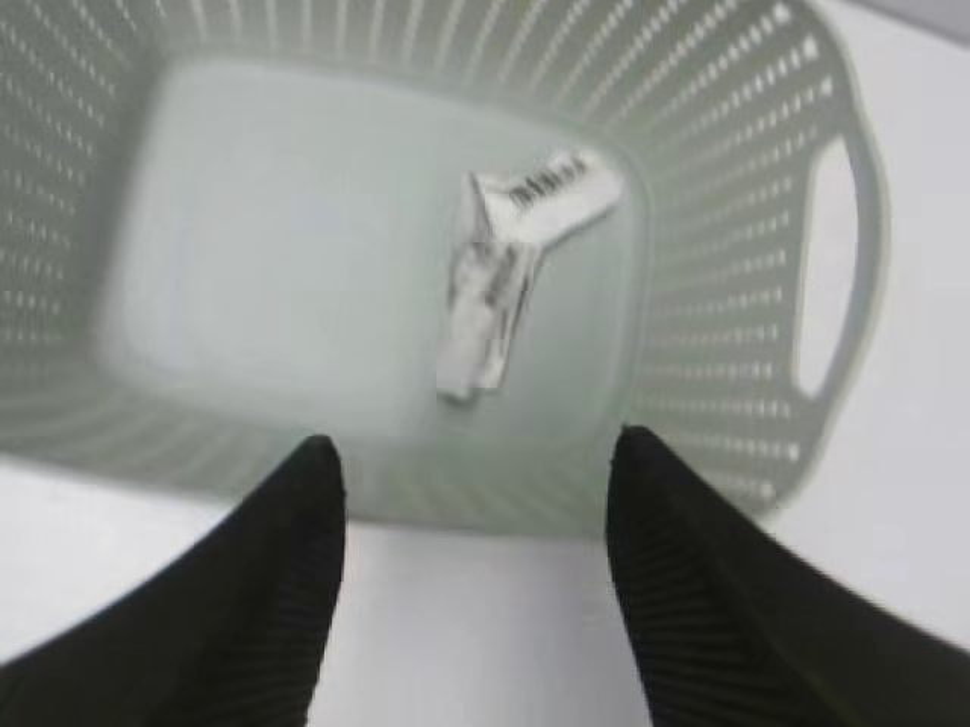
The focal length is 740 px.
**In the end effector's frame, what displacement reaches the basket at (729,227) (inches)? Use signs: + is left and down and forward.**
(-2.9, -0.5, 4.2)

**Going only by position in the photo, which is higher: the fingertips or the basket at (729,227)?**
the basket at (729,227)

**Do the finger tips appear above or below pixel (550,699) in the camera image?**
above

